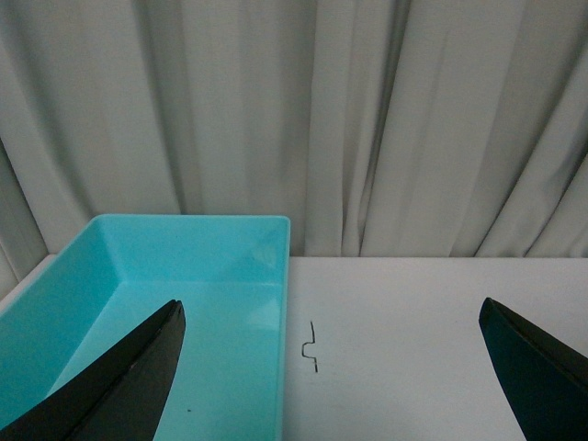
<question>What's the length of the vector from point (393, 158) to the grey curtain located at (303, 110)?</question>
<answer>12.5 cm</answer>
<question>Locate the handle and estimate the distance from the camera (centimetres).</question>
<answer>This photo doesn't show any handle.</answer>
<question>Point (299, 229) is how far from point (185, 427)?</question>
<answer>29.1 cm</answer>
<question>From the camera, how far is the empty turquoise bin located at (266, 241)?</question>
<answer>46.1 cm</answer>
